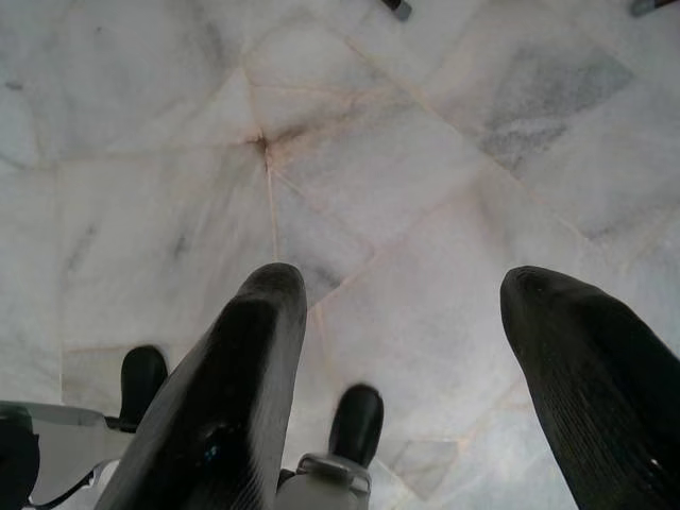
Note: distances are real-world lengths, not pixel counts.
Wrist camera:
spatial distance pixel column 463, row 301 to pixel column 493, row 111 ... 309 mm
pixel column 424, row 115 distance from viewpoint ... 694 mm
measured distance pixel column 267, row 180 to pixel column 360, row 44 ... 278 mm
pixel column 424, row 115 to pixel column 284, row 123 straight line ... 231 mm
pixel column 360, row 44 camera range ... 716 mm
